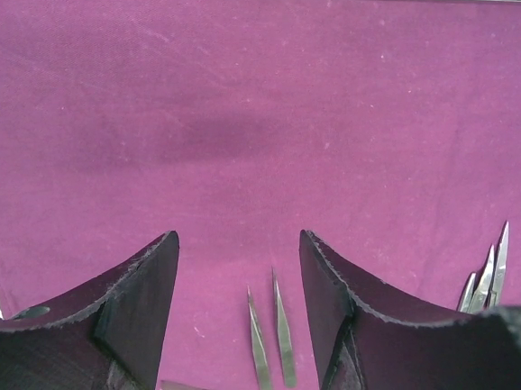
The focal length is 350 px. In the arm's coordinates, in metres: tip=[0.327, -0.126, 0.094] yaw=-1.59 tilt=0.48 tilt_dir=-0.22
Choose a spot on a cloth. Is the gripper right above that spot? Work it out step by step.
Cloth: at (150, 97)
Spot straight below the gripper: (232, 170)
Gap right in the image ≈ -0.045 m
Gap up in the image ≈ 0.046 m
Image right, in the arm's axes = (cos(yaw), sin(yaw)) = (cos(-1.59), sin(-1.59)) = (-0.019, -1.000)
Image up, in the arm's axes = (-sin(yaw), cos(yaw)) = (1.000, -0.019)
Move = gap right · image right + gap up · image up = -0.045 · (-0.019, -1.000) + 0.046 · (1.000, -0.019) = (0.047, 0.044) m
New position = tip + move = (0.327, -0.126) + (0.047, 0.044) = (0.374, -0.082) m
Distance to move = √(0.047² + 0.044²) = 0.064 m
Lined up (within 0.02 m)? 0.064 ≥ 0.02, so no
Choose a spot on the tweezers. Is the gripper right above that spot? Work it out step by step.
Tweezers: at (474, 299)
Spot straight below the gripper: (232, 170)
Gap right in the image ≈ 0.196 m
Gap up in the image ≈ -0.120 m
Image right, in the arm's axes = (cos(yaw), sin(yaw)) = (cos(-1.59), sin(-1.59)) = (-0.019, -1.000)
Image up, in the arm's axes = (-sin(yaw), cos(yaw)) = (1.000, -0.019)
Move = gap right · image right + gap up · image up = 0.196 · (-0.019, -1.000) + (-0.120) · (1.000, -0.019) = (-0.124, -0.194) m
New position = tip + move = (0.327, -0.126) + (-0.124, -0.194) = (0.203, -0.320) m
Distance to move = √((-0.124)² + (-0.194)²) = 0.230 m
Lined up (within 0.02 m)? 0.230 ≥ 0.02, so no
